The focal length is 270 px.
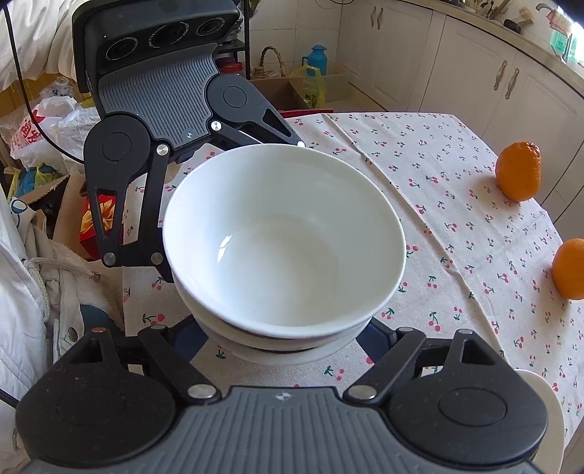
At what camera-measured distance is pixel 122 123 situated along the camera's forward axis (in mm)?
124

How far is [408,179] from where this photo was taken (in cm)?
29.8

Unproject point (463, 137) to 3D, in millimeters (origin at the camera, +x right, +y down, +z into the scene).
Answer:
(324, -203, 379)

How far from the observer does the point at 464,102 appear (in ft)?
2.712

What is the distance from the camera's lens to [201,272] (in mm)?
118

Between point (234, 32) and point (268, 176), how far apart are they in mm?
1484

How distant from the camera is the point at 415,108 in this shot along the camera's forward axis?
44.28 inches

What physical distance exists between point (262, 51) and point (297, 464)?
180.1 cm

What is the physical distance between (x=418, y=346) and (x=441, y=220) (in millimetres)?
239

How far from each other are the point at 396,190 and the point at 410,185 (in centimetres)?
2.7

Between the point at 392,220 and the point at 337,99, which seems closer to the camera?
the point at 392,220

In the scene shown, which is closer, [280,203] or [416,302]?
[280,203]

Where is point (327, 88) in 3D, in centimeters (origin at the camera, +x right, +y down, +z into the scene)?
(28.4, -102.1, 148.1)

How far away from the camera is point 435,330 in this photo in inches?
7.69

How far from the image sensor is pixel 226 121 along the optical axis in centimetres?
16.2

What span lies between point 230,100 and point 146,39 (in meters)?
0.077

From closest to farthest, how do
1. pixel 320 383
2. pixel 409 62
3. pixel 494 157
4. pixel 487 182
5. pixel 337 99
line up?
pixel 320 383 → pixel 487 182 → pixel 494 157 → pixel 409 62 → pixel 337 99

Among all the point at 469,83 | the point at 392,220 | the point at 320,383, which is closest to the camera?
the point at 392,220

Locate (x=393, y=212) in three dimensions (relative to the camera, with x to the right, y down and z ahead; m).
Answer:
(0.052, -0.018, 0.120)

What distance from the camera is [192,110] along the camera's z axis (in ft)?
0.487

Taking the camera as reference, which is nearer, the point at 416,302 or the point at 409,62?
the point at 416,302

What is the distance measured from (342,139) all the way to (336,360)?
0.911 feet

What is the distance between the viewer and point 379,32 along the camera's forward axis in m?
1.075
